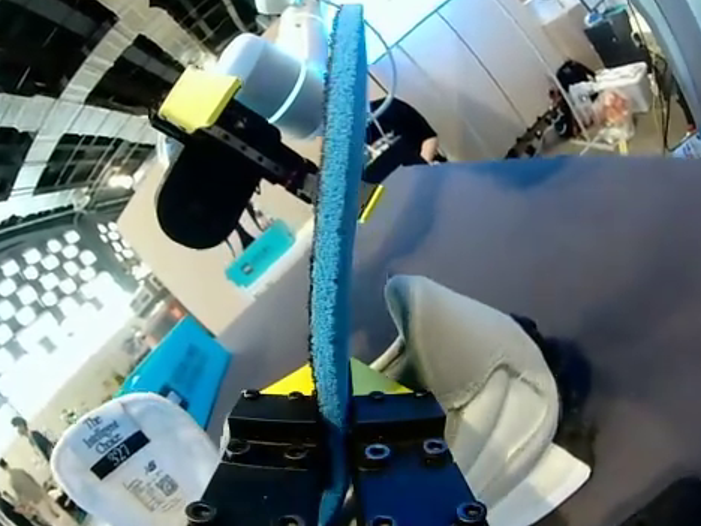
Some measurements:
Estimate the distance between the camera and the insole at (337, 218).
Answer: 7.7 cm.
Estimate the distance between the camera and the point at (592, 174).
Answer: 23.4 cm.
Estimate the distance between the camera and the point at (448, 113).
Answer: 200.9 cm.
